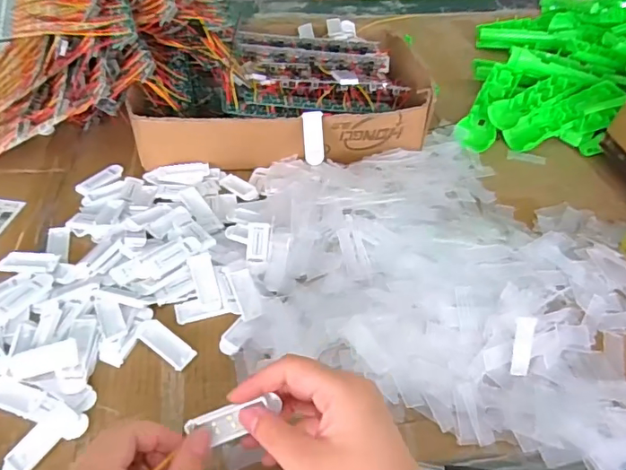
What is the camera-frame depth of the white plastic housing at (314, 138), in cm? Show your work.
Edges: (311, 111), (315, 165)
Physical size across the line of sight ≈ 6.1 cm
Size in the image = sqrt((315 - 311)^2 + (165 - 111)^2) = 54 px
Focal length ≈ 500 px
Depth = focal length * physical size / size in the image = 500 * 6.1 / 54 = 56.5 cm
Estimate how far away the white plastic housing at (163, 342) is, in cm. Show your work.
Edges: (141, 323), (189, 363)
Physical size across the line of sight ≈ 5.5 cm
Size in the image = sqrt((189 - 141)^2 + (363 - 323)^2) = 62 px
Depth = focal length * physical size / size in the image = 500 * 5.5 / 62 = 44.4 cm
